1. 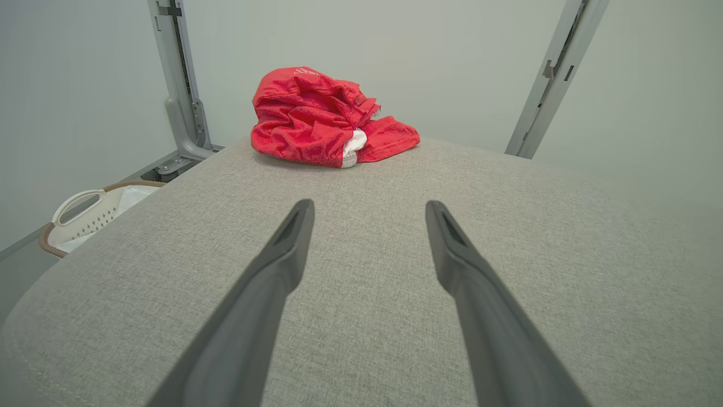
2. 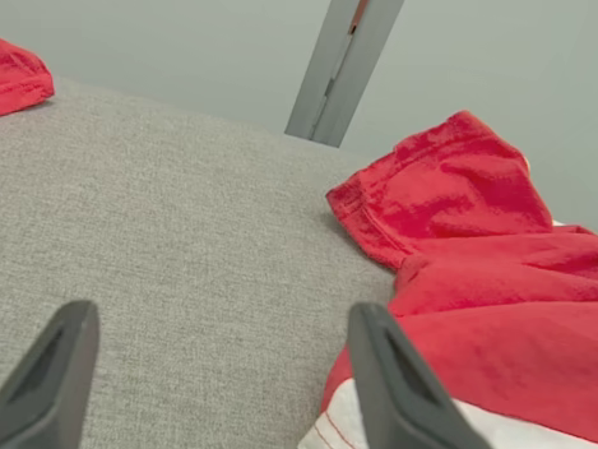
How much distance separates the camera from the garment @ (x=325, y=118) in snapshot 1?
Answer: around 36.2 cm
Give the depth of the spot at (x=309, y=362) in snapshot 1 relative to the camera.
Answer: around 17.8 cm
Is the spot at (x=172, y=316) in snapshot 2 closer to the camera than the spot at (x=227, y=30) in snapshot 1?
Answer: yes
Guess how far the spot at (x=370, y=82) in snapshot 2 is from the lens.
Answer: around 78.5 cm
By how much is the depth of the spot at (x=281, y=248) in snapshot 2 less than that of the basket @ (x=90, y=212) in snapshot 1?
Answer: 27.4 cm
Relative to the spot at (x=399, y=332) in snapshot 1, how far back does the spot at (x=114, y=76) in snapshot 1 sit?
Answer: around 45.3 cm
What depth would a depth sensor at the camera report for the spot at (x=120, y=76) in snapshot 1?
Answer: around 66.3 cm
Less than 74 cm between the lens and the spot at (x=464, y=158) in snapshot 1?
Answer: yes
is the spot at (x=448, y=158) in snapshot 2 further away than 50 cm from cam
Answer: no
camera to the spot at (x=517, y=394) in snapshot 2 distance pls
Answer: around 25.0 cm
